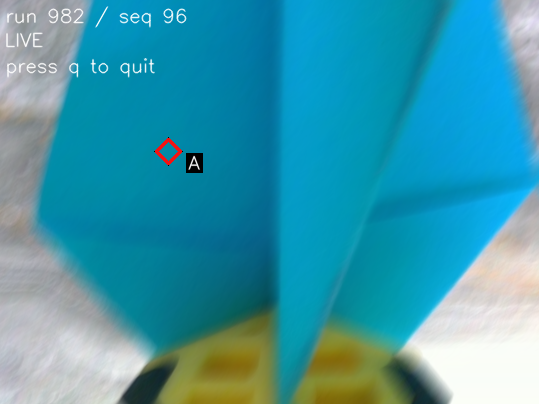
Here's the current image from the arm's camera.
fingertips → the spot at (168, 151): 58 mm.
